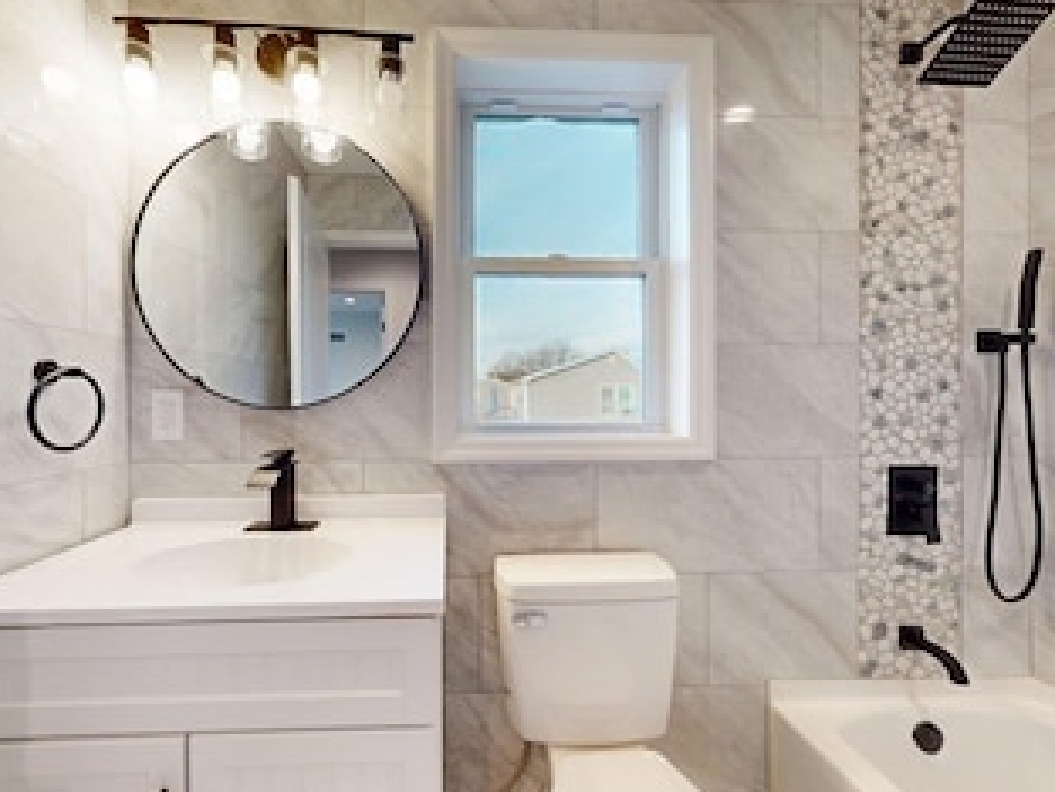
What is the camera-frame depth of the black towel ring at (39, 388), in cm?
133.3
